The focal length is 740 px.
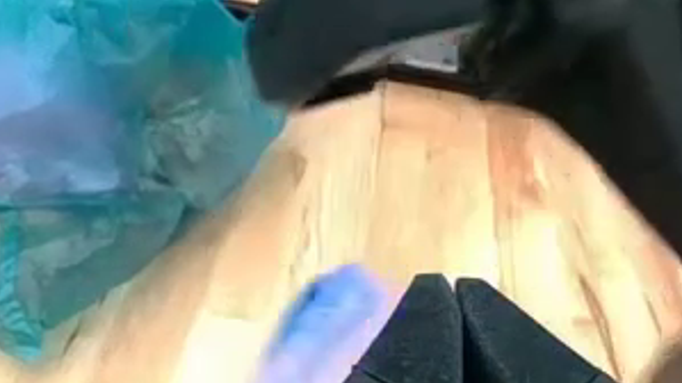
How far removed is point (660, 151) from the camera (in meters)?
0.188

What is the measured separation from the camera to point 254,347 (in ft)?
1.348

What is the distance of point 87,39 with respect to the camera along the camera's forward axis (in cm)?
40.1

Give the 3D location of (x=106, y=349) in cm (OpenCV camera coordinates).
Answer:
(-12.3, 8.3, 39.7)

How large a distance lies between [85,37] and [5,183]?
86mm

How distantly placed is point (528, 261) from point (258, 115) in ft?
0.685

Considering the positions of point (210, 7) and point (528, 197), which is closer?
point (210, 7)

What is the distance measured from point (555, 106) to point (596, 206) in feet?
1.255

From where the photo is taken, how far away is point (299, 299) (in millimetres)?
440

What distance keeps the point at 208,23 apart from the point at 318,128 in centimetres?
17.0

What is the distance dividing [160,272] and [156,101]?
0.335 feet

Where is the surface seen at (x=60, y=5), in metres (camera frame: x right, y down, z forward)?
(-0.149, -0.099, 0.404)

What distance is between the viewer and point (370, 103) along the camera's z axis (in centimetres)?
64.6

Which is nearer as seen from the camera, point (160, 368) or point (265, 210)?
point (160, 368)

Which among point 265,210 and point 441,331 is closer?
point 441,331

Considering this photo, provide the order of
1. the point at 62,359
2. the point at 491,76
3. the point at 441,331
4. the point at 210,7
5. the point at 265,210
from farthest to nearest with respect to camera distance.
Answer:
the point at 265,210 → the point at 210,7 → the point at 62,359 → the point at 491,76 → the point at 441,331

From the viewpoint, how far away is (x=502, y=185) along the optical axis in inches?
22.45

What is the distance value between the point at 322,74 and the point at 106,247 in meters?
0.276

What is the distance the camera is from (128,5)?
1.344 feet

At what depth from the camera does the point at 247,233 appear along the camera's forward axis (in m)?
0.486

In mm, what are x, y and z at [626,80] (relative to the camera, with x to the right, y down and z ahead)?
(74, -29, 186)

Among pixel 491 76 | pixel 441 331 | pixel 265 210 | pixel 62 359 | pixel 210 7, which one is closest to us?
pixel 441 331

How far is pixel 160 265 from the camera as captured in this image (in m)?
0.453
